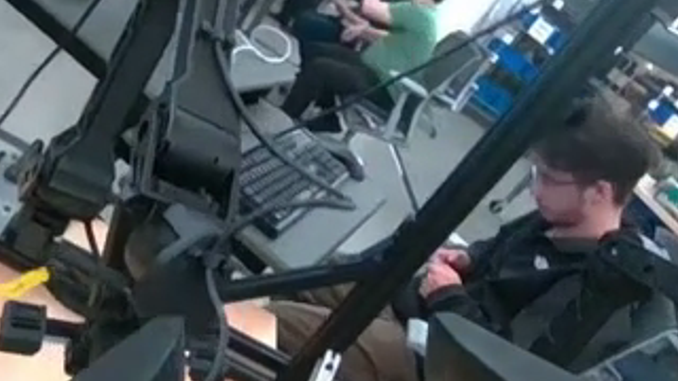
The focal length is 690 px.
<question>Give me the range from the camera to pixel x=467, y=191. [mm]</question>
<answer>735</answer>
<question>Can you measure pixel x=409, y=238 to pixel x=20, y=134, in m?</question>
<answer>2.239</answer>
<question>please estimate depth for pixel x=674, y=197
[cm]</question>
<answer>426.4</answer>
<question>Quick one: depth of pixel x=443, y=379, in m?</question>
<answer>0.099</answer>
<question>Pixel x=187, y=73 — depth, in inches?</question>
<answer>20.2</answer>
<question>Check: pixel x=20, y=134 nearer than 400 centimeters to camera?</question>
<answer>yes</answer>
